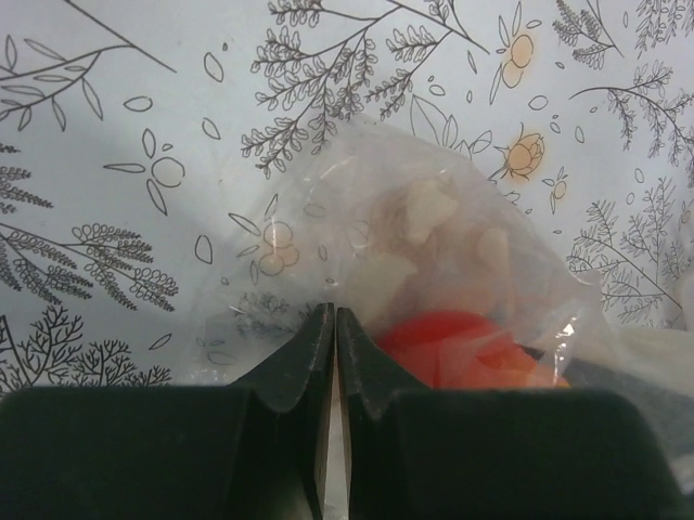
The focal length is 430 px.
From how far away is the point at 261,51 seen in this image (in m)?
0.11

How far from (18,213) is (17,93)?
0.03m

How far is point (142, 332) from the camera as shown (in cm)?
12.5

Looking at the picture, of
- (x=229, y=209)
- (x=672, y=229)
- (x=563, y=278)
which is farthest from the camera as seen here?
(x=672, y=229)

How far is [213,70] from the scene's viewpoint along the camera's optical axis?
0.354ft

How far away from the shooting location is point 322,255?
143mm

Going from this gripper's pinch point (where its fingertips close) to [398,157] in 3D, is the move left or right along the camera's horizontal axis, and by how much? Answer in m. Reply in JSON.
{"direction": "right", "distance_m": 0.021}

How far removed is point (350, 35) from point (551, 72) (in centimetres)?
8.5

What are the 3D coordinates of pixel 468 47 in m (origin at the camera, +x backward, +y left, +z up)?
(-0.138, -0.043, 0.071)

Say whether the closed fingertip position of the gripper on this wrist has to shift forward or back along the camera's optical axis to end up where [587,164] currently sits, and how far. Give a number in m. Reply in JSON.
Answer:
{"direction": "forward", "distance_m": 0.036}

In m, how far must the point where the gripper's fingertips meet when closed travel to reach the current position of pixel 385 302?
0.02

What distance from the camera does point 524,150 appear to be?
166 millimetres

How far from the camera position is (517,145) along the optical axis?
16.3cm

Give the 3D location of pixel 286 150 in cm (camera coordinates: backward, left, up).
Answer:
(-12.4, 1.5, 3.3)

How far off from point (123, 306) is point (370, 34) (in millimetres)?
105

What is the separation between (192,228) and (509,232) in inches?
4.96

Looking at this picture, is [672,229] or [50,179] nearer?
[50,179]

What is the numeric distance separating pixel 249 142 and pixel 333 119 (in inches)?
1.04

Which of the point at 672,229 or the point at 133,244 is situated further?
the point at 672,229

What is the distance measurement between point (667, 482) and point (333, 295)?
4.83 inches

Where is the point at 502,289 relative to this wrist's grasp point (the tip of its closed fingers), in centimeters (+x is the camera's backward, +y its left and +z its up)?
(-3.1, -7.1, 0.7)

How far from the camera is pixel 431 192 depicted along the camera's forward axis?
0.491 feet

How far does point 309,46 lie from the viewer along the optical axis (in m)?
0.12

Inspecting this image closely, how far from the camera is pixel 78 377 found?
0.398ft

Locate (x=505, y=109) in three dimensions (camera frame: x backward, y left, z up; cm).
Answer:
(-15.4, -6.1, 5.6)

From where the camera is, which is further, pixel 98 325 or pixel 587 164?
pixel 587 164

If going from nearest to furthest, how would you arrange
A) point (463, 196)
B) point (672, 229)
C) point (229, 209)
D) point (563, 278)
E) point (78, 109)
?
point (78, 109), point (229, 209), point (463, 196), point (563, 278), point (672, 229)
